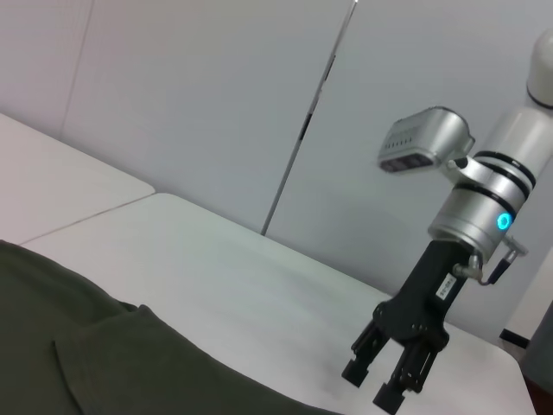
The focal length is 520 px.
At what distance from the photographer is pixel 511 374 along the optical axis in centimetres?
68.0

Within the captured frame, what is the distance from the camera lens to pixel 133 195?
0.768 metres

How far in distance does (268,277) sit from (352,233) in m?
0.171

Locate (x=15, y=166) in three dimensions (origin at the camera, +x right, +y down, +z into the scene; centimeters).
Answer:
(-34.3, -5.9, 71.5)

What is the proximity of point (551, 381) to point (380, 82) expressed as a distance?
2.252ft

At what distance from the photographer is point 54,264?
20.34 inches

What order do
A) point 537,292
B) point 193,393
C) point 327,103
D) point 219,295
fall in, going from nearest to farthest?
point 193,393
point 219,295
point 327,103
point 537,292

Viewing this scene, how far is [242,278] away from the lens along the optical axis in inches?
25.64

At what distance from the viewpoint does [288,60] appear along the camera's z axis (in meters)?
0.747

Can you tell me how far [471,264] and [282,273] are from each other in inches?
12.73

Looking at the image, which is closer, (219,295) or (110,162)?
(219,295)

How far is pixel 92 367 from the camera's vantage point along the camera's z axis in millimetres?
408

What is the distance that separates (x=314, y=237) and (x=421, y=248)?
156mm

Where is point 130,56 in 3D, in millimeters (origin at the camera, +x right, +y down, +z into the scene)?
(-213, -233, 804)

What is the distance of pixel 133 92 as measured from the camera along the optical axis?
81.7cm

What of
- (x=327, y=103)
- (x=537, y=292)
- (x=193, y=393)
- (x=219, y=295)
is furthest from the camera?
(x=537, y=292)

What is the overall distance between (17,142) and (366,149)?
0.518 meters

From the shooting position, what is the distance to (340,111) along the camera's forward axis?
747 mm

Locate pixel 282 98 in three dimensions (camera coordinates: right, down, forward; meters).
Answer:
(0.018, -0.161, 0.762)

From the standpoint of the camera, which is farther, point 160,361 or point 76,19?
point 76,19

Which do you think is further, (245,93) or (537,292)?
(537,292)

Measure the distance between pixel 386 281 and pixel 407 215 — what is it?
10.5 cm

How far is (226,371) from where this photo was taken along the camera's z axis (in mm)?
455
